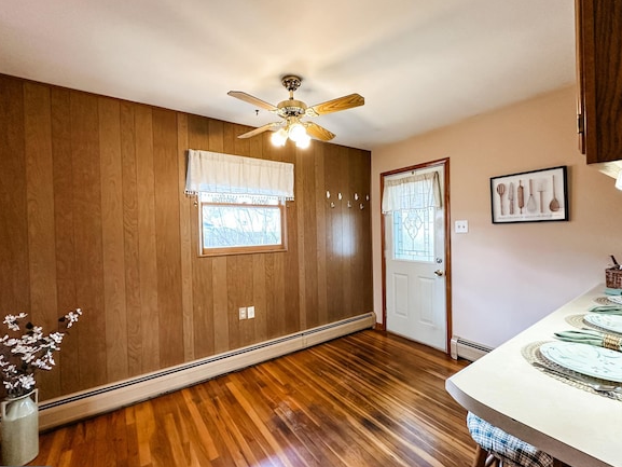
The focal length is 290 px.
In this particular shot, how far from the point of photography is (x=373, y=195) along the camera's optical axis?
384 cm

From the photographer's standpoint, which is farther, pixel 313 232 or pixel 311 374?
pixel 313 232

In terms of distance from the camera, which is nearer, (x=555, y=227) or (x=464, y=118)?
(x=555, y=227)

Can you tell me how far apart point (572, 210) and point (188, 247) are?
10.3 ft

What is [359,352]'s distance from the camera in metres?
3.09

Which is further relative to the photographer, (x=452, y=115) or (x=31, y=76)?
(x=452, y=115)

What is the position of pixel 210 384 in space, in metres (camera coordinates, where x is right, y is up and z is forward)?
(-0.88, -1.33, 2.53)

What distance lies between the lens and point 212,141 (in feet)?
8.77

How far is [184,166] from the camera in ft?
8.32

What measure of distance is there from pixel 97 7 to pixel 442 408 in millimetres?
3141

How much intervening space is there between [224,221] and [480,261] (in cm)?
250

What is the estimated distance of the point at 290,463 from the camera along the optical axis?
1.64 metres

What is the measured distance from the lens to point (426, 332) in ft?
10.6

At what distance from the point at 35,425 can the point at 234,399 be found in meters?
1.19

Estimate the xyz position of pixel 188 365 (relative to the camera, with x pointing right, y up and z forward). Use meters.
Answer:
(-1.08, -1.15, 2.52)

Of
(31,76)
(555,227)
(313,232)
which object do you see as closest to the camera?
(31,76)

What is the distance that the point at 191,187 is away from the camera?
252cm

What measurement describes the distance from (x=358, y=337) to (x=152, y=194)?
2.74 metres

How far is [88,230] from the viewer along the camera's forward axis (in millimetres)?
2143

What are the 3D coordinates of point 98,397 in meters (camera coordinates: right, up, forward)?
(-1.57, -1.21, 2.12)

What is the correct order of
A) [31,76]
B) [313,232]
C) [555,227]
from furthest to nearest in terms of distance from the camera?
1. [313,232]
2. [555,227]
3. [31,76]

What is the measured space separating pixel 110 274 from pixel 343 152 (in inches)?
108

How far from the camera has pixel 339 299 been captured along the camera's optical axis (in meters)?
3.55
